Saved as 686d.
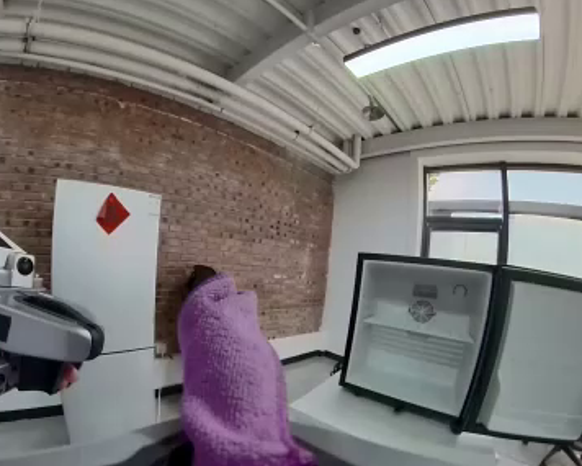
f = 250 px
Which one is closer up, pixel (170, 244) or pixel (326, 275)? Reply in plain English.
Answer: Going with pixel (170, 244).
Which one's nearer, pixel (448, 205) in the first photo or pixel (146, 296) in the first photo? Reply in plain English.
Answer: It's pixel (146, 296) in the first photo.
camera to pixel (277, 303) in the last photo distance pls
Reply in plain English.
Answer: Estimated at 2.49m.
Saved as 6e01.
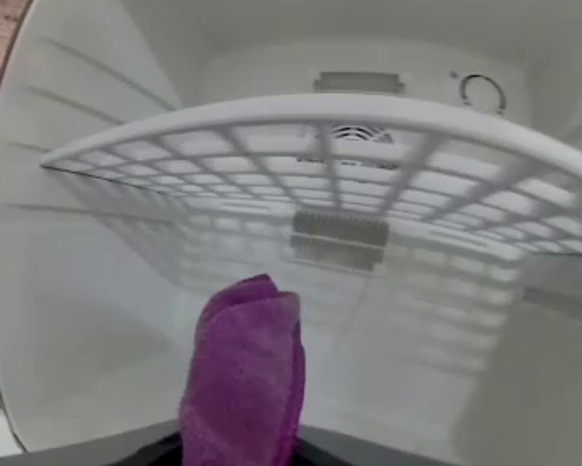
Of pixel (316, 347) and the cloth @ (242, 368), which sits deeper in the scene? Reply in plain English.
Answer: Pixel (316, 347) is deeper.
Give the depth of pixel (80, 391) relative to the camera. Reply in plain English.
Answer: Estimated at 0.13m.
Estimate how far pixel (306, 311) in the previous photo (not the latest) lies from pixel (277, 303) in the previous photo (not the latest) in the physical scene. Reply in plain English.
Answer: 0.54m or so.
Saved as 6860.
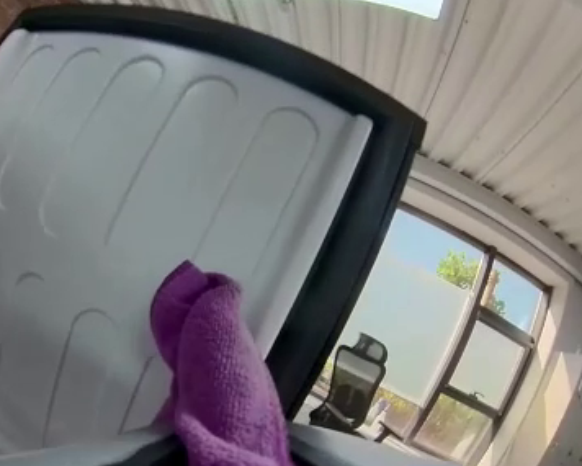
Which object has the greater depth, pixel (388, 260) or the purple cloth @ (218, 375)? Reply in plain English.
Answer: Looks like pixel (388, 260).
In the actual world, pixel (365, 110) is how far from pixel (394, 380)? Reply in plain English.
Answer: Around 2.57m, point to point.
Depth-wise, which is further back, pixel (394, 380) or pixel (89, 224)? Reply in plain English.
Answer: Looks like pixel (394, 380).
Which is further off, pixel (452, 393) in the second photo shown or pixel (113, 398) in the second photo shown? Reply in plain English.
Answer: Looks like pixel (452, 393) in the second photo shown.
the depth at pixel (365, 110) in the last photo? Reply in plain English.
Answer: 0.17m.
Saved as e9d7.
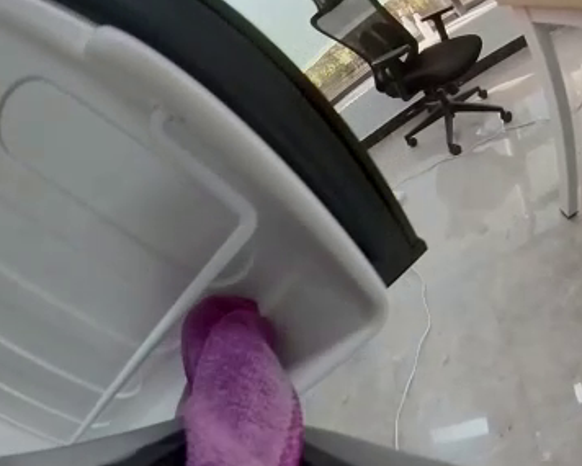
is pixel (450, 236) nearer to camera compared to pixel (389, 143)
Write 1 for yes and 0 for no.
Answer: 1
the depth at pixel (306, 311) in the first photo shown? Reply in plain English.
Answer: Roughly 2.87m from the viewpoint.
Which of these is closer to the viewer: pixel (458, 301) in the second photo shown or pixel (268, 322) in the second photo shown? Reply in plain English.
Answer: Pixel (268, 322) in the second photo shown is the nearer one.
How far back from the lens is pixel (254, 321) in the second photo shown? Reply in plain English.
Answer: I'd say 0.09m.
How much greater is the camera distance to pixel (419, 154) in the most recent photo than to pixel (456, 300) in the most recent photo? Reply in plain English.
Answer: Pixel (419, 154) in the most recent photo is 0.66m farther back.
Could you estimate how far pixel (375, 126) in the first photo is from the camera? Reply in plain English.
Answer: About 2.72m from the camera.
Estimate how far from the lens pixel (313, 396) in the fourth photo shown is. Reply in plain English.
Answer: It's roughly 0.91m from the lens.
